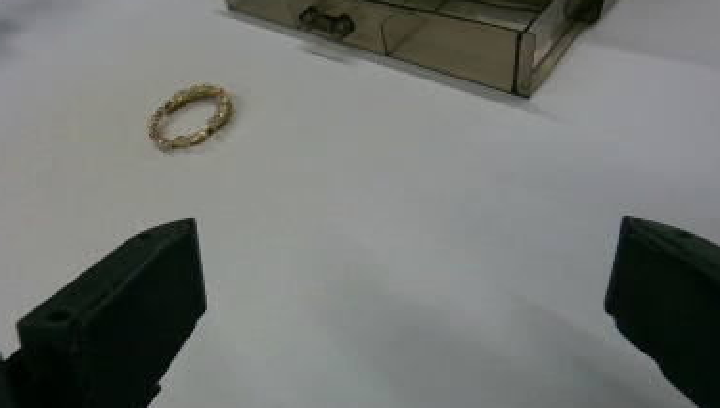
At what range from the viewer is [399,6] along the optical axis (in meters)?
0.187

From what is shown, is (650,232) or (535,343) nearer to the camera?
(650,232)

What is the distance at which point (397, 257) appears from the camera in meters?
0.141

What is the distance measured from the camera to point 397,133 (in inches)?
7.09

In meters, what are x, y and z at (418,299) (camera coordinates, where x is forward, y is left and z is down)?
(0.129, -0.018, 0.030)

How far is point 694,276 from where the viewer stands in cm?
6.7

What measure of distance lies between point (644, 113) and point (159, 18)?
12.81 inches

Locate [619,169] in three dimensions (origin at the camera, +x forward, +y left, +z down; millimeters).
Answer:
(145, -91, -12)

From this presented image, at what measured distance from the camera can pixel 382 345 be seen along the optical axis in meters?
0.122

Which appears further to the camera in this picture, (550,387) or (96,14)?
(96,14)

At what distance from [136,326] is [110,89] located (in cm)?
24.7

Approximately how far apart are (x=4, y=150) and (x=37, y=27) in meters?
0.188

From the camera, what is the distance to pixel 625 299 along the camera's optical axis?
0.082 metres

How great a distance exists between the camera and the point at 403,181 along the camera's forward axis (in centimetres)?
16.2

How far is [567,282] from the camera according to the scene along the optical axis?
12.3 cm

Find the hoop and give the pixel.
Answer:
(190, 117)

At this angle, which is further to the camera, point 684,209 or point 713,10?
point 713,10

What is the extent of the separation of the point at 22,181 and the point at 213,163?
110 millimetres
